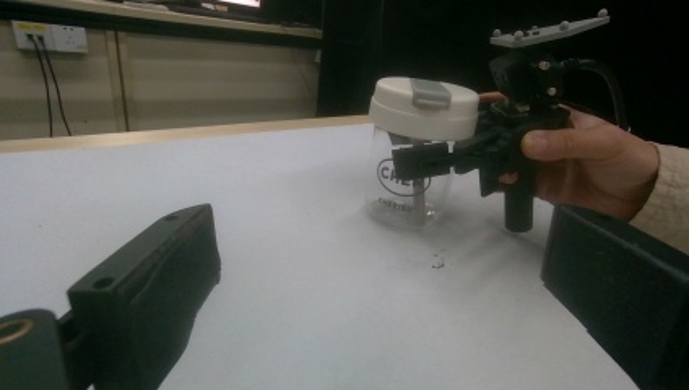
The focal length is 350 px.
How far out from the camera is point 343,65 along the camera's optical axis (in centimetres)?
157.9

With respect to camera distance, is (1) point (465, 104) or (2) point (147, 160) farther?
(2) point (147, 160)

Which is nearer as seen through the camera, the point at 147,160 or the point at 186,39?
the point at 147,160

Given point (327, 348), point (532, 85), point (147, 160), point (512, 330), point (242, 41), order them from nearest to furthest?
point (327, 348)
point (512, 330)
point (532, 85)
point (147, 160)
point (242, 41)

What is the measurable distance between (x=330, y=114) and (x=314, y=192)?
4.747 ft

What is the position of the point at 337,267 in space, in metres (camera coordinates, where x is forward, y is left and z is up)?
(0.246, 0.005, -0.050)

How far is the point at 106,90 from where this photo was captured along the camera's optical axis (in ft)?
4.124

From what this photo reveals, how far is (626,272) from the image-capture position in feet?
0.227

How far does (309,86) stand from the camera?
1841 millimetres

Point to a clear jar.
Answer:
(403, 186)

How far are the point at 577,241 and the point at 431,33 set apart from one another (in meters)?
1.164

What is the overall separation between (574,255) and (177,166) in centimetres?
34.5

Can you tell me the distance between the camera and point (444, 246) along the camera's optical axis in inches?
11.46

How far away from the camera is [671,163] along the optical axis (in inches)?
9.35

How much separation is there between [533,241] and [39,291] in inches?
14.33

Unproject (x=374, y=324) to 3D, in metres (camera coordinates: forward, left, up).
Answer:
(0.205, -0.017, -0.075)

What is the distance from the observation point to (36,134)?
117.8cm

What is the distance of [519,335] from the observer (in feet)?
0.701
